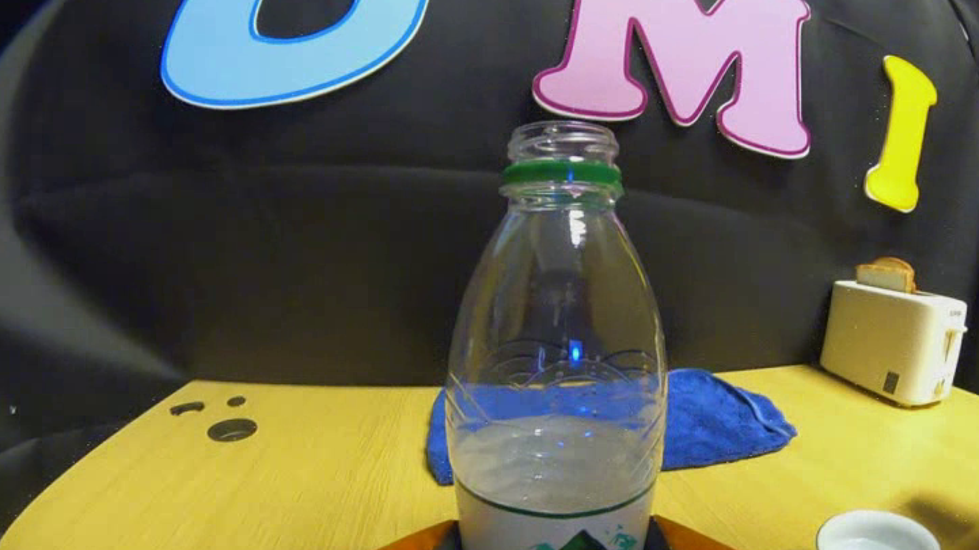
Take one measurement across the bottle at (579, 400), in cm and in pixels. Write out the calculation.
Actual span ≈ 5.4 cm
Endpoints: (447, 400), (666, 400)
Apparent span = 666 - 447 = 219 px
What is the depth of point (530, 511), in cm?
9.6
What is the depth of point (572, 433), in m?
0.10
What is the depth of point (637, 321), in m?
0.10
